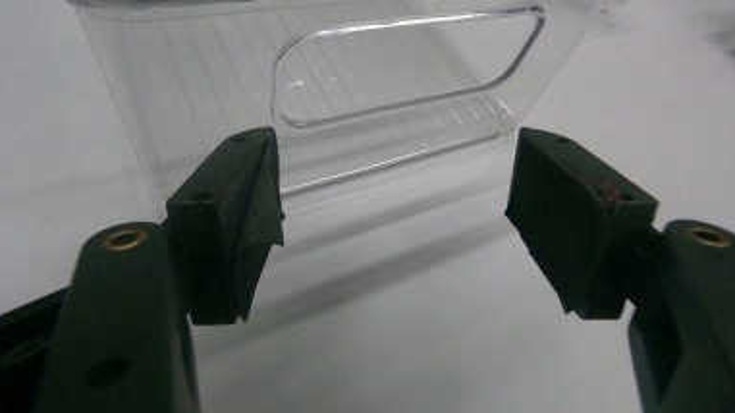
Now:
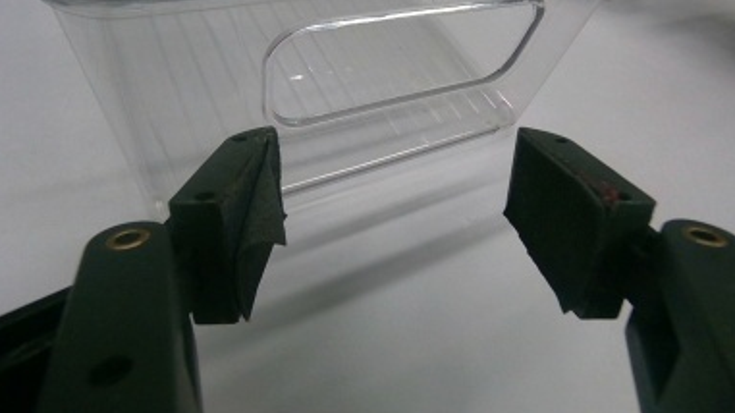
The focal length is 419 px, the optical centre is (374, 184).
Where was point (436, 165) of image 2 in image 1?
[437, 169]
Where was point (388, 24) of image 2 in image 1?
[392, 31]
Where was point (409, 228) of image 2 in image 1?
[410, 231]
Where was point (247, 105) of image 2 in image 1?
[253, 107]
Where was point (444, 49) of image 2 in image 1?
[446, 56]
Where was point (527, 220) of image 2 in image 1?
[529, 221]
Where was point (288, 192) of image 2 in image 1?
[289, 193]
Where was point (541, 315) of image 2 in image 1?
[541, 316]
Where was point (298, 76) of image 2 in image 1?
[299, 81]
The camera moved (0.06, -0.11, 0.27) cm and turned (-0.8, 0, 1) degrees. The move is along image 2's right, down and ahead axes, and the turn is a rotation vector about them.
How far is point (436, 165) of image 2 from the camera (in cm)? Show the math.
In image 1: (437, 169)
Lens distortion: small
With the camera's turn undone = (437, 169) rotated by (0.8, 0, -1) degrees = (437, 162)
Parallax in y = 162 − 165 = -3 px, too small to triangulate
Depth by eye ≈ 16.7 cm
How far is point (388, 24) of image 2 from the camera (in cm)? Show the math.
In image 1: (392, 31)
Lens distortion: small
With the camera's turn undone = (392, 31) rotated by (0.8, 0, -1) degrees = (389, 24)
Parallax in x = 389 − 388 = 1 px, too small to triangulate
Depth by eye ≈ 21.3 cm
